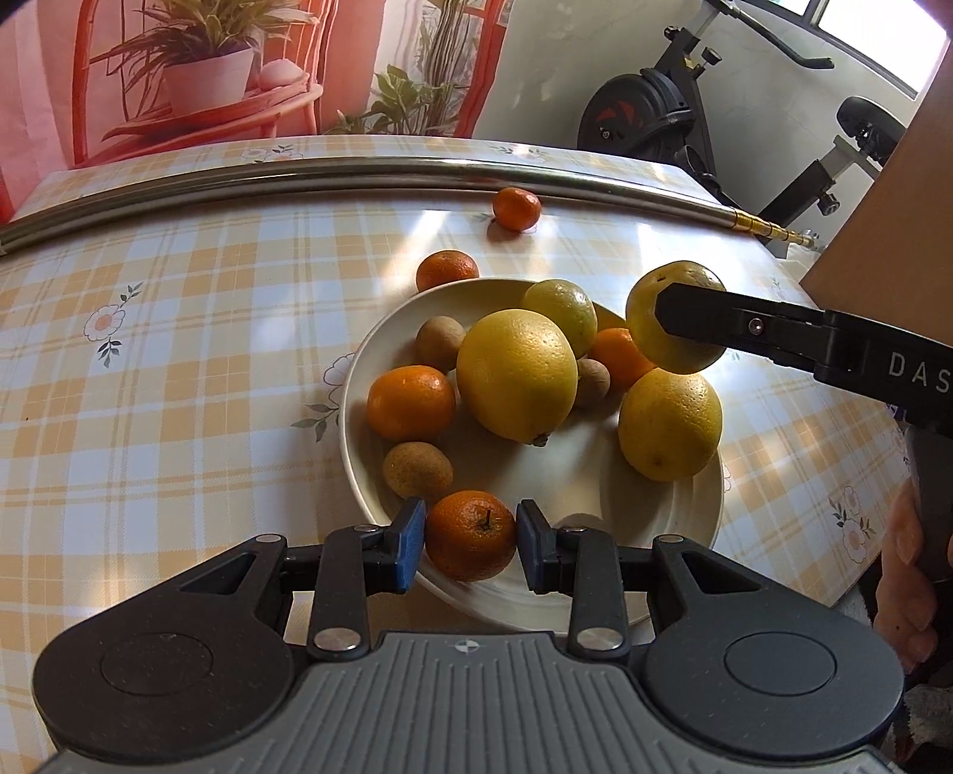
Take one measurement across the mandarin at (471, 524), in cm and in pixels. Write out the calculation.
True size ≈ 3.0 cm
Edge pixels: (467, 582), (474, 490)
Apparent size = sqrt((474 - 467)^2 + (582 - 490)^2) = 92 px
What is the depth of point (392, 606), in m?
0.163
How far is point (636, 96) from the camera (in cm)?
101.8
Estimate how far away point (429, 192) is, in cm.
34.7
